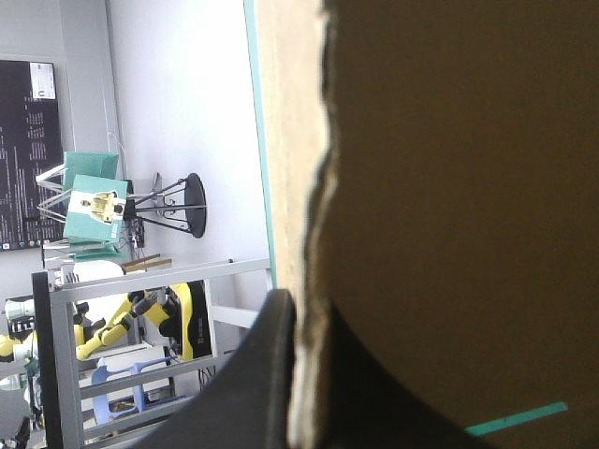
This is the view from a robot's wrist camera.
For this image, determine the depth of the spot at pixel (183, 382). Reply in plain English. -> 3.66m from the camera.
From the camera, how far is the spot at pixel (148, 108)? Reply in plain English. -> About 3.95m from the camera.
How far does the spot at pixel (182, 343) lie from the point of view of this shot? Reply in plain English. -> The spot at pixel (182, 343) sits about 3.15m away.
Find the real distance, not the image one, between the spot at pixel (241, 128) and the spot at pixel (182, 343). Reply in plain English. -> It comes to 1.55m.
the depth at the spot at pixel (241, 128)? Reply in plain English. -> 2.62m or so.
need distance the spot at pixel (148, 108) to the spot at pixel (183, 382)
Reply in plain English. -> About 2.26m, straight-line.
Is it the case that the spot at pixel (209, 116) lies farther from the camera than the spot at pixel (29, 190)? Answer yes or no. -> No
